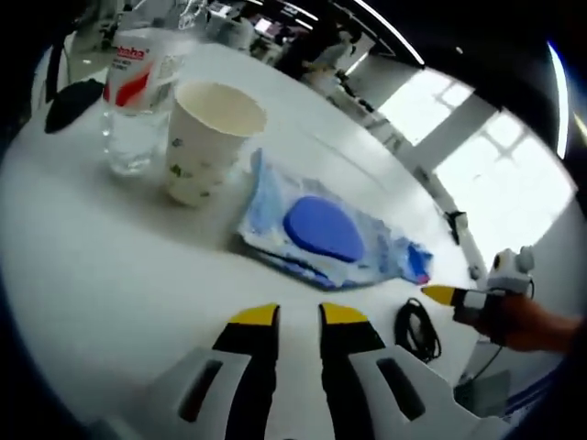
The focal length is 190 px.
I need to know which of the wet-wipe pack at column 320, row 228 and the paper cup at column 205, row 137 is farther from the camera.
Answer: the wet-wipe pack
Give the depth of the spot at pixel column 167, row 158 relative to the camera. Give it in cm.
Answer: 11 cm
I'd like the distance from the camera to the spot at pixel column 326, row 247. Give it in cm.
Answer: 19 cm
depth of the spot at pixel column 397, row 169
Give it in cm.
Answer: 87 cm
